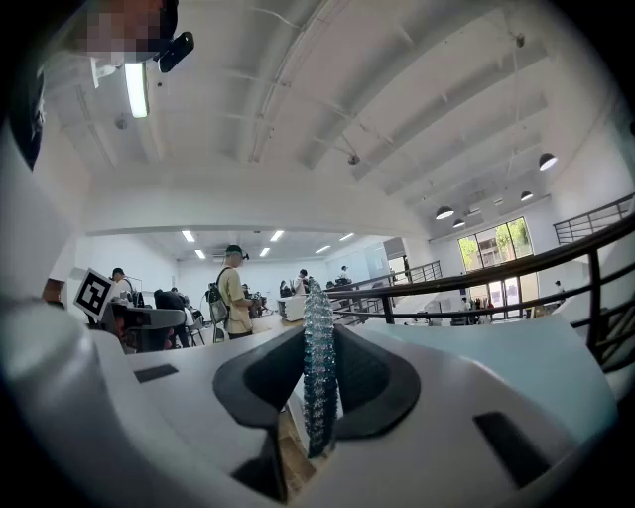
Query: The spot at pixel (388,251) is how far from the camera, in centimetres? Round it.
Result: About 555 centimetres
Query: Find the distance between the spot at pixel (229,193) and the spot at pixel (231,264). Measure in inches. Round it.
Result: About 50 inches
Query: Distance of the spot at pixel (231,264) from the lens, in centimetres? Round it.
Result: About 163 centimetres
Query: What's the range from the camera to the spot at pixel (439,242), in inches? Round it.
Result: About 217 inches
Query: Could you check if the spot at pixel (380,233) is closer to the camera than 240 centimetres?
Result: Nope
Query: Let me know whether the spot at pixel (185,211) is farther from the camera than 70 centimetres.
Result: Yep
